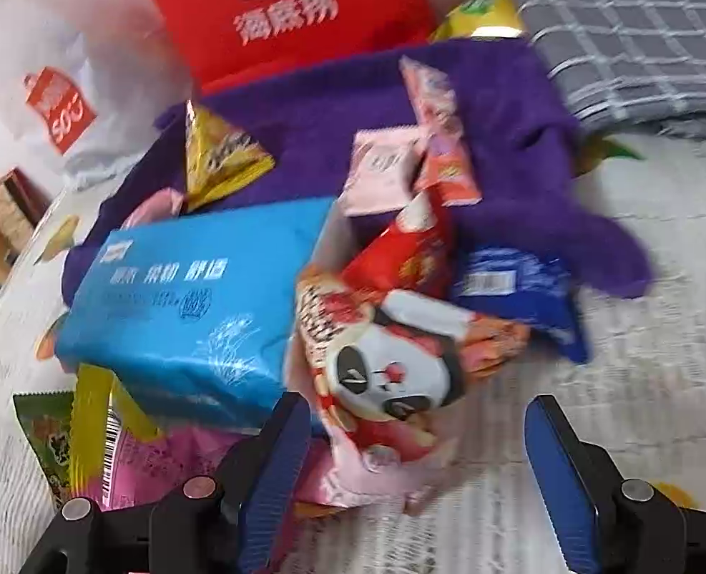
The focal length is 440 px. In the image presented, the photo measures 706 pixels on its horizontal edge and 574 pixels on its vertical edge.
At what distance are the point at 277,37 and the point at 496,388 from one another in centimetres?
33.3

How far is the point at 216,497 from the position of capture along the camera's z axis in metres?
0.07

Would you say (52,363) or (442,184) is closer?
(442,184)

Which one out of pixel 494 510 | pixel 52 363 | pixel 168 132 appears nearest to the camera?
pixel 494 510

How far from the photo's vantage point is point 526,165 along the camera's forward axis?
0.22 metres

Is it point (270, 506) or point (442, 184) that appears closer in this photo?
point (270, 506)

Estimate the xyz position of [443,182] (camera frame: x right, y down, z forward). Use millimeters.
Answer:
(49, -57, 234)

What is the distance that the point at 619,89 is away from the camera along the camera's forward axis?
0.21m

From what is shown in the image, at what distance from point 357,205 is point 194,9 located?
0.857ft

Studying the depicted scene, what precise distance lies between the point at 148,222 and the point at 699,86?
0.39 meters

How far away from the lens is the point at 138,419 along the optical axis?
0.467 feet

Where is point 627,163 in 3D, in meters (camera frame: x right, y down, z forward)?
(0.160, -0.075, 0.216)

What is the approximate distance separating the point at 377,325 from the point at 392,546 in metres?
0.09

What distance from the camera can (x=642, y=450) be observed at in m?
0.13

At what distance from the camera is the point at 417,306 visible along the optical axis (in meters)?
0.15

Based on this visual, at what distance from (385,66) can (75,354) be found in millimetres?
303

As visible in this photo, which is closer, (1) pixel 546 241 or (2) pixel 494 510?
(2) pixel 494 510

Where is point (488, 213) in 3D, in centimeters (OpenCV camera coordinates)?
(5.8, -3.2, 18.1)

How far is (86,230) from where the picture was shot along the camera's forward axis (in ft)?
1.28

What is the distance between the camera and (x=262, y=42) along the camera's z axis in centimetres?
34.3

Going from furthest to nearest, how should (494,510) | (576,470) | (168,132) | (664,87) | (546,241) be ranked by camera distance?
(168,132) → (664,87) → (546,241) → (494,510) → (576,470)

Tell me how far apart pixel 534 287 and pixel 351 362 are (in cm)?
8.6

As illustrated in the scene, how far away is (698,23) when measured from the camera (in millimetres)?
226
